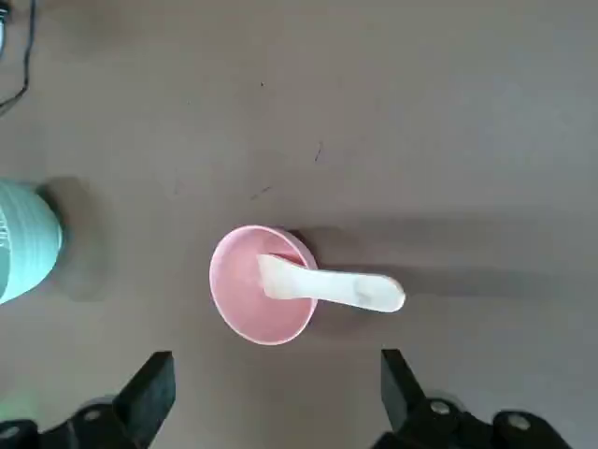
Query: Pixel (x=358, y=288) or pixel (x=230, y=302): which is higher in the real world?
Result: It's pixel (x=358, y=288).
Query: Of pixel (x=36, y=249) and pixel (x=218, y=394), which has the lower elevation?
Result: Pixel (x=218, y=394) is lower.
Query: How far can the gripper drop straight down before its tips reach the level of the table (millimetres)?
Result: I'd estimate 217 millimetres.
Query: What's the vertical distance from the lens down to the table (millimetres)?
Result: The camera is at 344 millimetres.
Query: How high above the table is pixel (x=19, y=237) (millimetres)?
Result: Its height is 85 millimetres.
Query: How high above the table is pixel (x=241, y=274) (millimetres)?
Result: It's 26 millimetres up.
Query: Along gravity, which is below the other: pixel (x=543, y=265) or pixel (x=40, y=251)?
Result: Pixel (x=543, y=265) is lower.
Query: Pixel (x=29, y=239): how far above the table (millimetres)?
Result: It's 72 millimetres up.
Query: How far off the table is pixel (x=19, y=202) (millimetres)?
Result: Its height is 72 millimetres.
